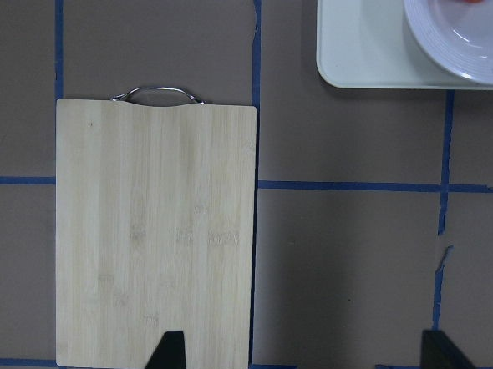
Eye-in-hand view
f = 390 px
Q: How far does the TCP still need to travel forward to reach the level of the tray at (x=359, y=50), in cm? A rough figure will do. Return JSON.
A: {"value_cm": 34}
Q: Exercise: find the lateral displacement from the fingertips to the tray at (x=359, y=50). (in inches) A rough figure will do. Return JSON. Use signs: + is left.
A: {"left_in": -4}
